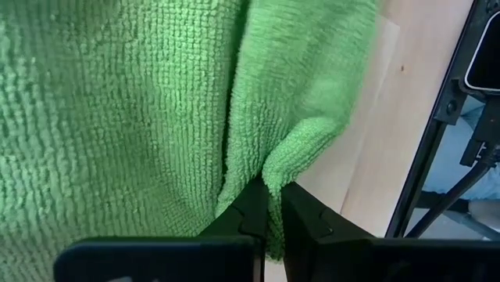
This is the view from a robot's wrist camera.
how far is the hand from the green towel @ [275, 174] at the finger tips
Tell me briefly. My estimate: 1.2 cm.
